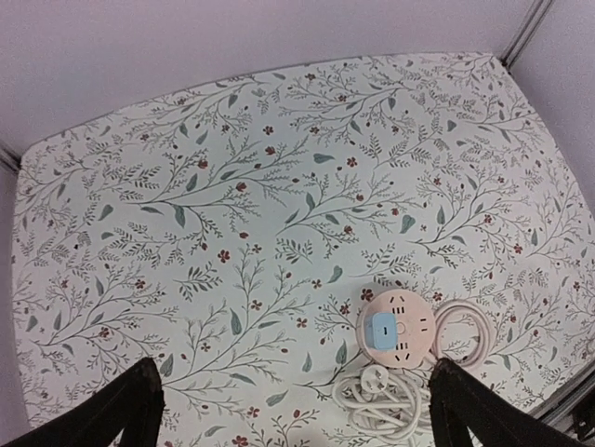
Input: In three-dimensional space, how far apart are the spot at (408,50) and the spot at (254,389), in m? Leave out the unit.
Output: 0.677
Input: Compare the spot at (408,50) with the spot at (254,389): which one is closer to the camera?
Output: spot at (254,389)
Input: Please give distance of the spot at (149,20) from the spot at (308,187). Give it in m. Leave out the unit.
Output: 0.354
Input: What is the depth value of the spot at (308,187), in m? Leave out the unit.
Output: 0.460
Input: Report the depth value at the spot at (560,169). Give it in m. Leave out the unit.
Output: 0.497
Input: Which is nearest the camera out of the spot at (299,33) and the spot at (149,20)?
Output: spot at (149,20)
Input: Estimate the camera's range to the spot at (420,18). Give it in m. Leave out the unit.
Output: 0.498
